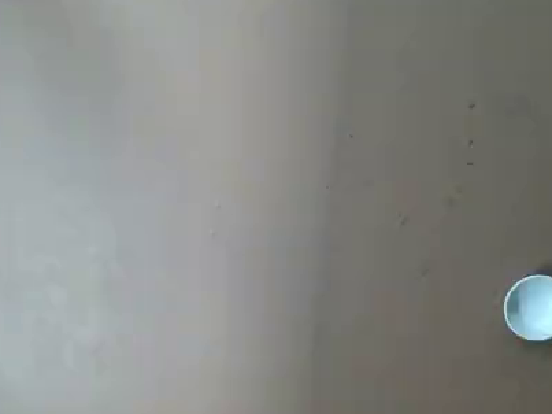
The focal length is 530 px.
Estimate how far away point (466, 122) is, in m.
0.520
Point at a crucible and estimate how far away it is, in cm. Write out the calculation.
Pixel: (537, 309)
Edge pixels: (539, 273), (539, 342)
Apparent size = 342 - 273 = 69 px
True size ≈ 6.8 cm
Distance = focal length · true size / apparent size = 530 · 6.8 / 69 = 52.2 cm
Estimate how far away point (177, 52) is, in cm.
53.3
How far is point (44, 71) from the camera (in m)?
0.547
